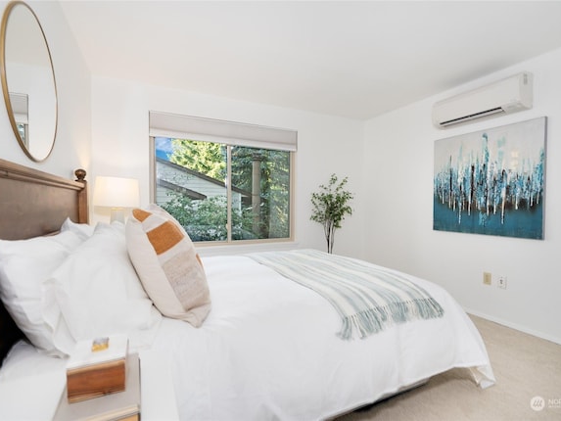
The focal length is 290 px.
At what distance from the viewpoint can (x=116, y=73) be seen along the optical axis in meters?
2.99

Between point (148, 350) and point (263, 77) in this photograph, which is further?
point (263, 77)

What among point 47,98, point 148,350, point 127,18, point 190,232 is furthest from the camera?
point 190,232

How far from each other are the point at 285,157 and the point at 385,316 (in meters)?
2.95

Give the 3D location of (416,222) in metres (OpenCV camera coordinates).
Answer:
(1.71, 0.15, 3.59)

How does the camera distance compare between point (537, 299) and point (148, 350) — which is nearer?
point (148, 350)

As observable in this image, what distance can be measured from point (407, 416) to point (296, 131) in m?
3.32

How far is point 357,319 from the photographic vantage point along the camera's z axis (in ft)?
4.43

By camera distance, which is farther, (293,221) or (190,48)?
(293,221)

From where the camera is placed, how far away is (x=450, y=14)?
1.94 metres

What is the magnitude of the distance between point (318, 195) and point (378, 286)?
261 cm

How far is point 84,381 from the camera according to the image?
2.01 ft

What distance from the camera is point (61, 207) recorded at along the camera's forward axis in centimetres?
174

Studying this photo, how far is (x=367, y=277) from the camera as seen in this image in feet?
5.72

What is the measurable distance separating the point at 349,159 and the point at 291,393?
12.0ft

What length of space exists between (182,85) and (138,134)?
72 cm

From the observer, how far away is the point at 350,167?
4361 mm

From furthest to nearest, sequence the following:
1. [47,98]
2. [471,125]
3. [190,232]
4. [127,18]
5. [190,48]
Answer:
[190,232] > [471,125] > [190,48] > [127,18] > [47,98]

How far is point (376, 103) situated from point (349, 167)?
3.31 ft

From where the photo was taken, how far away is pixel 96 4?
1.96 m

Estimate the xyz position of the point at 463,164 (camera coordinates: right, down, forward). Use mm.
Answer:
(1933, -480, 3008)

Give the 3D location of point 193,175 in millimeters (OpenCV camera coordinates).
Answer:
(-1057, -424, 3588)

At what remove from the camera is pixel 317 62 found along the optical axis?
2640mm
